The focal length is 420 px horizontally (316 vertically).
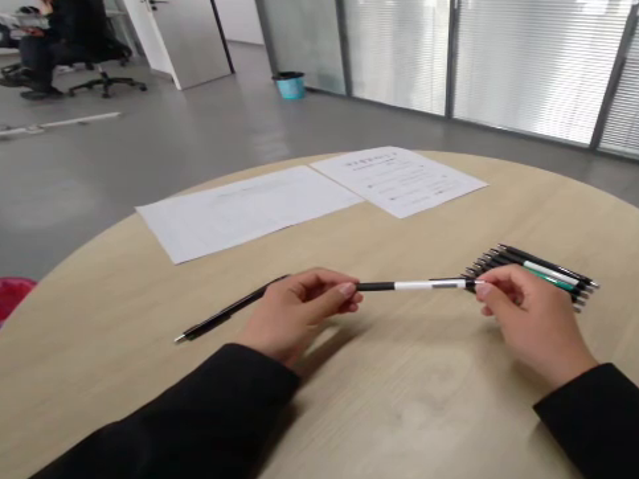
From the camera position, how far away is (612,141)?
86.02 inches

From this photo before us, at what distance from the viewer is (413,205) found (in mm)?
685

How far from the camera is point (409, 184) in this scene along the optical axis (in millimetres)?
751

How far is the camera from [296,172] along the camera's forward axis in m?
0.840

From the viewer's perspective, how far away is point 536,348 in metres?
0.352

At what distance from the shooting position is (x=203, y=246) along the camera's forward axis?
65.0 cm

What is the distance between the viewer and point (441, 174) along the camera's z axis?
0.768 meters

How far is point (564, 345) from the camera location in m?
0.342

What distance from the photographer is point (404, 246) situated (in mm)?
599

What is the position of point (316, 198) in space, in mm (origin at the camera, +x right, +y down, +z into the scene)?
(-3, -95, 734)

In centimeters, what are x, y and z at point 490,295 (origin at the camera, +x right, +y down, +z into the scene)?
(16.2, 7.1, 39.8)
